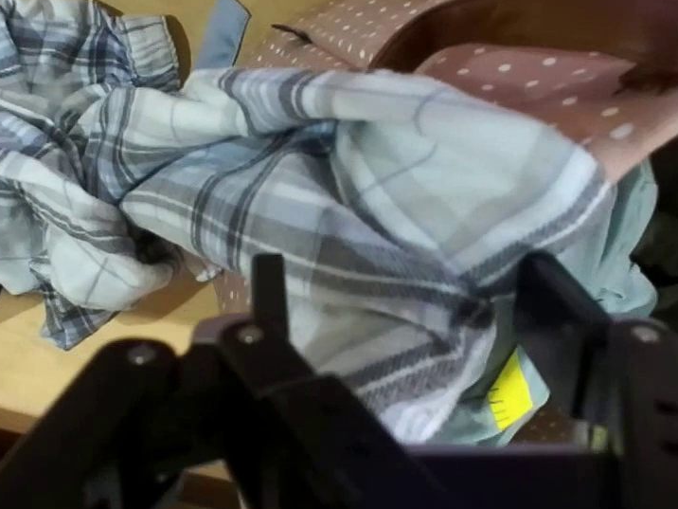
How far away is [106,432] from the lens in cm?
9.6

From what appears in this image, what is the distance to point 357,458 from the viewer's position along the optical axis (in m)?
0.087

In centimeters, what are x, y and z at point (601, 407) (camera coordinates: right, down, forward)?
(4.1, 2.4, 11.3)

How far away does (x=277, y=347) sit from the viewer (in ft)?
0.396

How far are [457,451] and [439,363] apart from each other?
0.215 ft

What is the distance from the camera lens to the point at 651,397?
10.2 centimetres

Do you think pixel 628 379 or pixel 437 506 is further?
pixel 628 379

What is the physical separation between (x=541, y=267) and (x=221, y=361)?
0.250ft

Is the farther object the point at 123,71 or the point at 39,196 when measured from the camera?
the point at 123,71

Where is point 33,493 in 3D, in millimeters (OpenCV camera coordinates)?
(-38, 30, 84)

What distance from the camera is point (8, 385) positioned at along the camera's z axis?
2.025ft

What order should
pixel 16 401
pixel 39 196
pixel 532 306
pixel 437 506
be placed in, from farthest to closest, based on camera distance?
pixel 16 401
pixel 39 196
pixel 532 306
pixel 437 506

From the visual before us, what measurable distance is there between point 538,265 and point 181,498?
3.588ft

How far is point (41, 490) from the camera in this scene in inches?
3.34

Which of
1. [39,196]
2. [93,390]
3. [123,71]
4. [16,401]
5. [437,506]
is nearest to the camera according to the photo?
[437,506]

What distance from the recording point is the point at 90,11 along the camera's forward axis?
1.768 ft

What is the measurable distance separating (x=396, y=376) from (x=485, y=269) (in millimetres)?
32

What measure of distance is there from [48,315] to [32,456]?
44.2 cm

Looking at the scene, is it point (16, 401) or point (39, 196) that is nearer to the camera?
point (39, 196)

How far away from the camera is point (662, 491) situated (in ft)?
0.267

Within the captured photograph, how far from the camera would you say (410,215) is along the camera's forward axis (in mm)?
171

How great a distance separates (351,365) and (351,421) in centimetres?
6.8

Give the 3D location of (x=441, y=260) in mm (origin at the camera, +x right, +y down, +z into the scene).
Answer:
(24, 1, 167)
